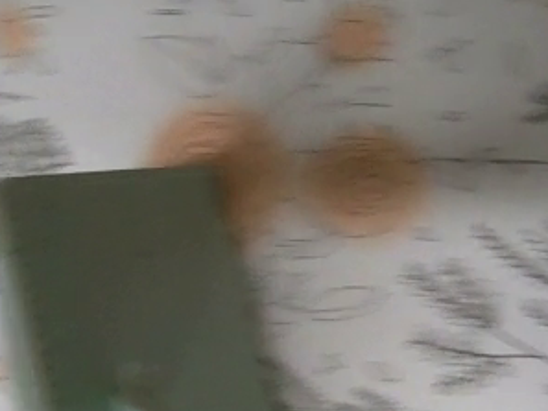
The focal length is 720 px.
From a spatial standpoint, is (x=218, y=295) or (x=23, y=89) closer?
(x=218, y=295)

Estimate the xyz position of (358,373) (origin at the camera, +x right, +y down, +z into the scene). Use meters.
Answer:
(0.022, 0.044, 0.188)

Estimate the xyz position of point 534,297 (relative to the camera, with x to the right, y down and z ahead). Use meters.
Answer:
(0.062, 0.023, 0.178)

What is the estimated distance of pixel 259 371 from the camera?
0.189 m

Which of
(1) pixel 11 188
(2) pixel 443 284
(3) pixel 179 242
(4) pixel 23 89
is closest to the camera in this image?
(1) pixel 11 188

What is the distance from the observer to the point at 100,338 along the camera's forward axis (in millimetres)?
123

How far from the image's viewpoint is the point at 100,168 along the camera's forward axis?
0.682 ft

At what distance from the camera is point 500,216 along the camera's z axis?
7.09 inches

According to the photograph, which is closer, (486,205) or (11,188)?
(11,188)

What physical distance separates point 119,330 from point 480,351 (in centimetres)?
9.6

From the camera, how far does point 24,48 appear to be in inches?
8.48

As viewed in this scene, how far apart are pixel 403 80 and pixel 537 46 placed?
3.2cm

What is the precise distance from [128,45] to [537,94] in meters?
0.110

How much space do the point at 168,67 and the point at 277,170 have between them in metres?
0.043

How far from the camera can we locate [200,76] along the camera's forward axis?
201 mm

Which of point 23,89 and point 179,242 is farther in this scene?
point 23,89

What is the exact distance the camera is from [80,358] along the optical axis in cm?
11.7

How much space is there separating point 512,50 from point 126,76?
0.102 m

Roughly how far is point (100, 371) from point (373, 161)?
0.096m

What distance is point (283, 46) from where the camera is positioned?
19.5 cm

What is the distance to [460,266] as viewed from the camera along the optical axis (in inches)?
7.17

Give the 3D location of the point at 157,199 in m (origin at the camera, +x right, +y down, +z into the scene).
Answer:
(-0.026, -0.001, 0.159)

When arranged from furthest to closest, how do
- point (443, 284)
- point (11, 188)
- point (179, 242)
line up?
point (443, 284), point (179, 242), point (11, 188)
